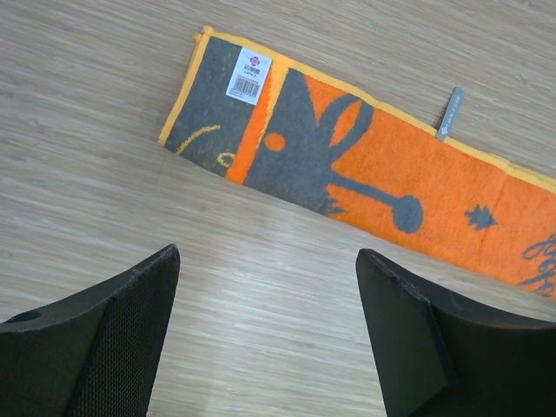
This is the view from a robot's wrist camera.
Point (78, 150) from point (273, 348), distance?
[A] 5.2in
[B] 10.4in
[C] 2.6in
[B] 10.4in

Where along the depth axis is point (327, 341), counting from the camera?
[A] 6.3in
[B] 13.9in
[B] 13.9in

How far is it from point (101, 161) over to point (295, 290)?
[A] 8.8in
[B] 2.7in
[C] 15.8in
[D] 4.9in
[A] 8.8in

